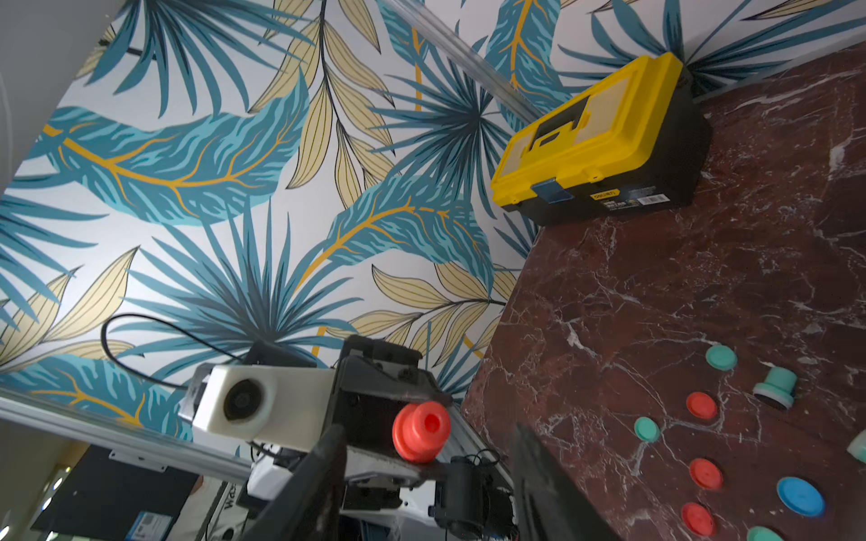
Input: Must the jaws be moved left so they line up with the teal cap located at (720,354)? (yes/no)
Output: no
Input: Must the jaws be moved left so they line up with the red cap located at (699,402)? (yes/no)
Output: no
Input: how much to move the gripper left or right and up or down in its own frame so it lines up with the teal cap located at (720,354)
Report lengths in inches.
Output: right 13.7 inches, down 6.3 inches
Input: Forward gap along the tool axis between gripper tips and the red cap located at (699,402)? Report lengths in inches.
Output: about 7.7 inches
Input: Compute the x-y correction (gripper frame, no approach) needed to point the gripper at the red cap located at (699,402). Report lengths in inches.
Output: right 12.7 inches, down 8.2 inches
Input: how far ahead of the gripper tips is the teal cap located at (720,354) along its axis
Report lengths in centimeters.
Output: about 22.0 centimeters
